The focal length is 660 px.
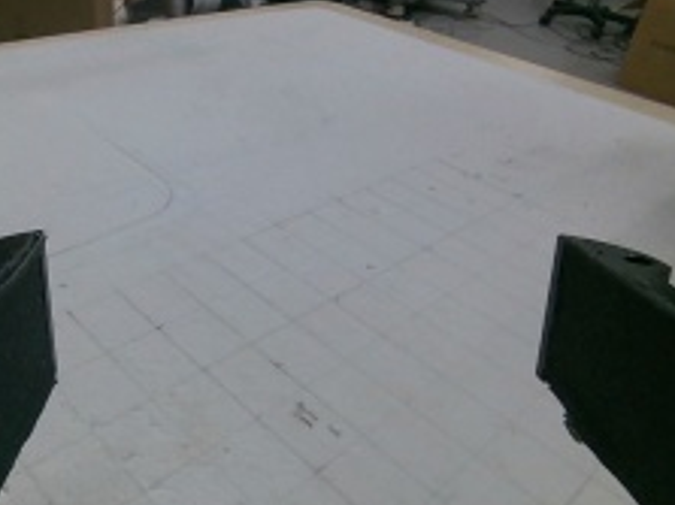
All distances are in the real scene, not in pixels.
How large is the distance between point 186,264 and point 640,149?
297 mm

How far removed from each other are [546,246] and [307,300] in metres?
0.119

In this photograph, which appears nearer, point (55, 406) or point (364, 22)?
point (55, 406)

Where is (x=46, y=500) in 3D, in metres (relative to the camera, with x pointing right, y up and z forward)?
(-0.070, -0.060, 0.151)

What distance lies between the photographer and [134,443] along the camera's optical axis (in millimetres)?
171

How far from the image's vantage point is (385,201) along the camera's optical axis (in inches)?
12.20

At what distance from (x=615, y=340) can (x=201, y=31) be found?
1.519 feet

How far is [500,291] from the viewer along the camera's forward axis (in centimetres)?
26.3

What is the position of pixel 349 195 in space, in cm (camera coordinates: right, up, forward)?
(0.4, 2.7, 30.8)

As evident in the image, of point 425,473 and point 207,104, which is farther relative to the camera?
point 207,104

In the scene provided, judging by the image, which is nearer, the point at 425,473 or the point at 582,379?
the point at 582,379

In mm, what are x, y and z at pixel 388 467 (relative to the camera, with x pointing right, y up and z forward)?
(13, -58, 182)

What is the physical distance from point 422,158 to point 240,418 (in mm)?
208

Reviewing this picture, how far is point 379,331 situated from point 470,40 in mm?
3124

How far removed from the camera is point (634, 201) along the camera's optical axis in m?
0.353

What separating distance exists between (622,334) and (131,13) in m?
2.744

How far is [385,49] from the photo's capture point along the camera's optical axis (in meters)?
0.524

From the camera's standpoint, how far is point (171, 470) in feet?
0.546

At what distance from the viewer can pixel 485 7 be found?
3742mm

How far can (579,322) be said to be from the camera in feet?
0.322

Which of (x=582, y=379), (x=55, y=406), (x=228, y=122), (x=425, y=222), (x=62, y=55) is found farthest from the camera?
(x=62, y=55)

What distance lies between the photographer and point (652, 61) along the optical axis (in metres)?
2.696

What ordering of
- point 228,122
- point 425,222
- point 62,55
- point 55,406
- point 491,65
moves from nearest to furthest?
point 55,406 → point 425,222 → point 228,122 → point 62,55 → point 491,65
